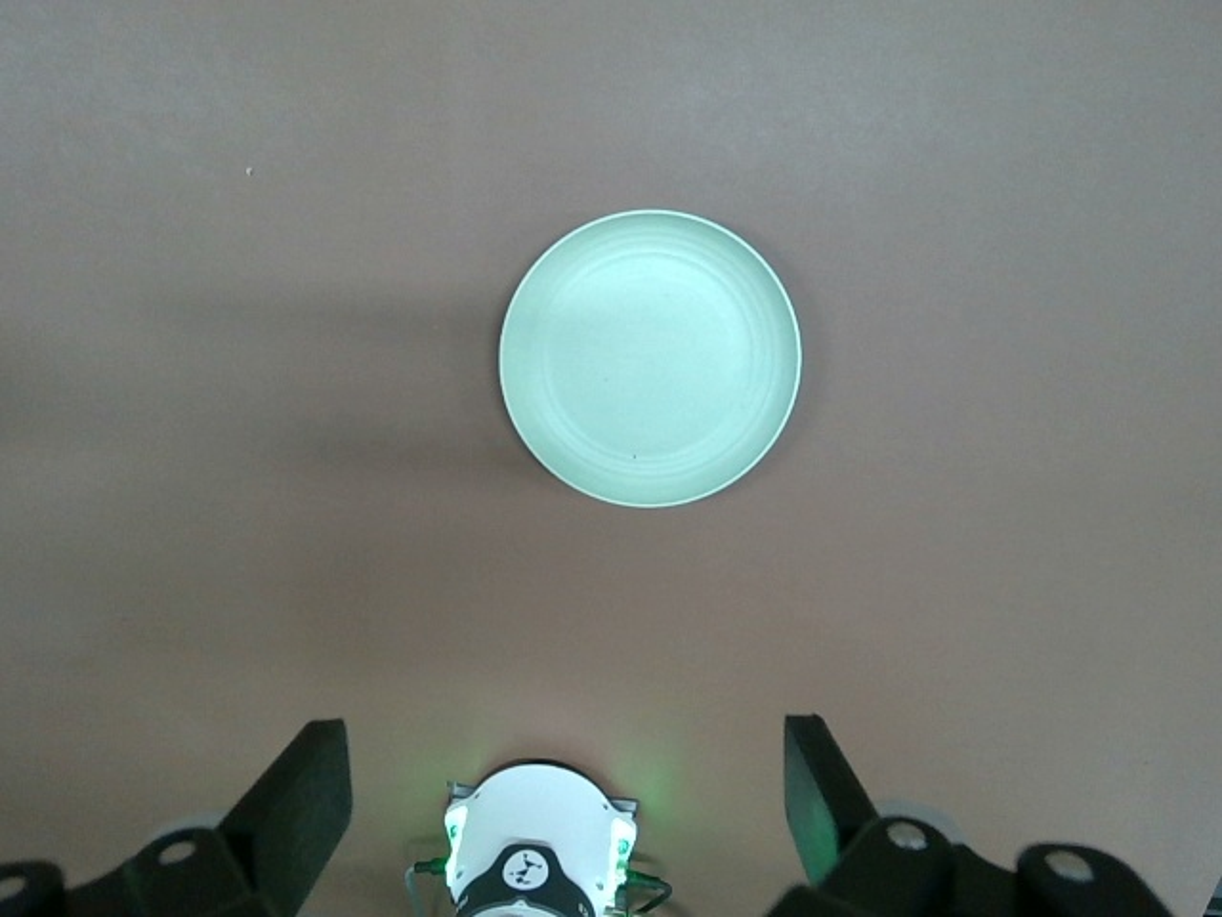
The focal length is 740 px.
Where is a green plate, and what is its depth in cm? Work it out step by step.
Position in the image: (652, 348)
Opposite edges: (501, 358), (799, 358)
Apparent span = 799 - 501 = 298 px
Actual span ≈ 22.4 cm
Distance = focal length · actual span / apparent span = 740 · 22.4 / 298 = 55.6 cm
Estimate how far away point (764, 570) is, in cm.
63.0
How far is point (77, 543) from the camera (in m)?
0.65
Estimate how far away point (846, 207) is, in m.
0.53
